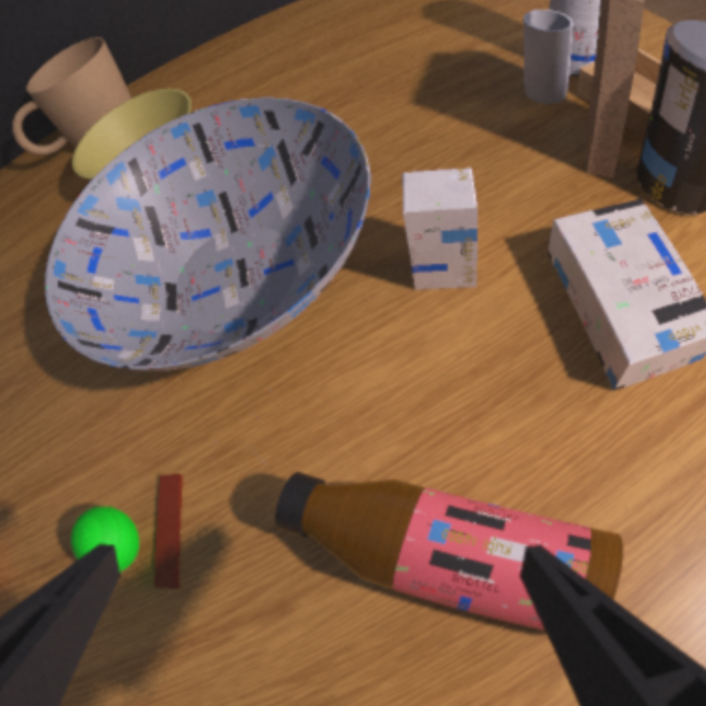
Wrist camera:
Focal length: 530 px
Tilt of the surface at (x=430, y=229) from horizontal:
90°
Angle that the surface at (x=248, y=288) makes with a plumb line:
90°
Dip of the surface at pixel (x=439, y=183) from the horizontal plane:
0°
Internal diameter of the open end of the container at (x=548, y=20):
3.6 centimetres
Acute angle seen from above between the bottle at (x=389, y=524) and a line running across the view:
19°
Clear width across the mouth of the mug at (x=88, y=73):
9.1 centimetres
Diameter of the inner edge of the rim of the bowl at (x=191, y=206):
21.1 centimetres
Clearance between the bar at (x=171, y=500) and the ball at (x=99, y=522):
0.9 centimetres
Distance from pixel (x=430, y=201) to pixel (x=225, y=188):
17.6 centimetres
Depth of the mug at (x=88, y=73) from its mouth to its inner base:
8.9 centimetres
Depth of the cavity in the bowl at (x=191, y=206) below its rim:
7.1 centimetres
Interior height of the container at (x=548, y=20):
6.4 centimetres
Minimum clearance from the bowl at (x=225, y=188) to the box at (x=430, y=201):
1.7 centimetres
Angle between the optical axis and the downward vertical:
30°
